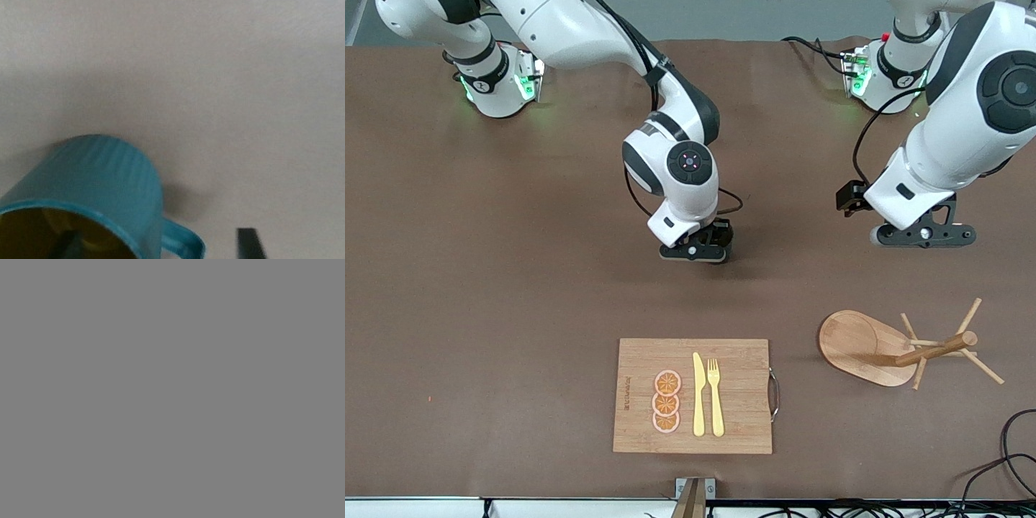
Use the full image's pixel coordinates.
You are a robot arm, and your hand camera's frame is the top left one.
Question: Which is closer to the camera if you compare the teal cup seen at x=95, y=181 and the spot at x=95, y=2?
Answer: The teal cup seen at x=95, y=181.

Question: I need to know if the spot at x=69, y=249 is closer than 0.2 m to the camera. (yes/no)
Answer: Yes.

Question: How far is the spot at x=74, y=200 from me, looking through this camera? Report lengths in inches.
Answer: 6.3 in.

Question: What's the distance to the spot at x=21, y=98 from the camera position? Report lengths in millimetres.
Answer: 237 mm.

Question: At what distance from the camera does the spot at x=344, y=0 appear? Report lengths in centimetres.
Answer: 21.6 cm.

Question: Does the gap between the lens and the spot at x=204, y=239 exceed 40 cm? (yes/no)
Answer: No.

